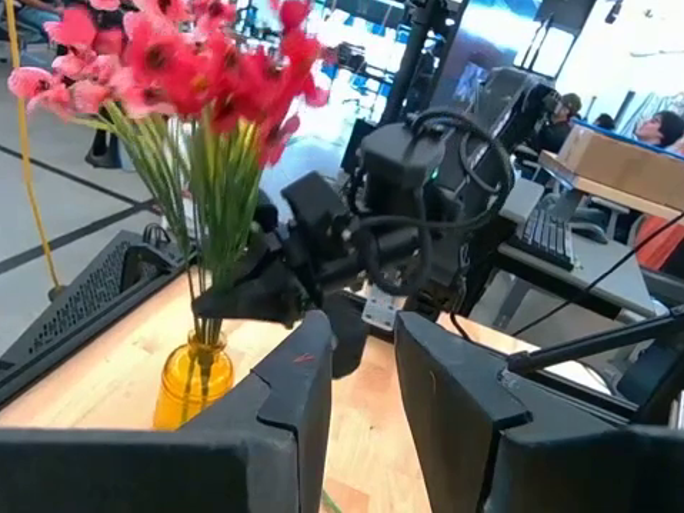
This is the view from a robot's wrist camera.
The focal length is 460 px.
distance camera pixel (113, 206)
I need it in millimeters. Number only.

2875

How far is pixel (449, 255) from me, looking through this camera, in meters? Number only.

0.64

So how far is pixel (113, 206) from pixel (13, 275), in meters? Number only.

0.99

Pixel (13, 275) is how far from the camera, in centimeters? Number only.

197

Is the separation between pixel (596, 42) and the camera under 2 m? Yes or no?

No

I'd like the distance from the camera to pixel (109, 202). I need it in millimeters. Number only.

2893

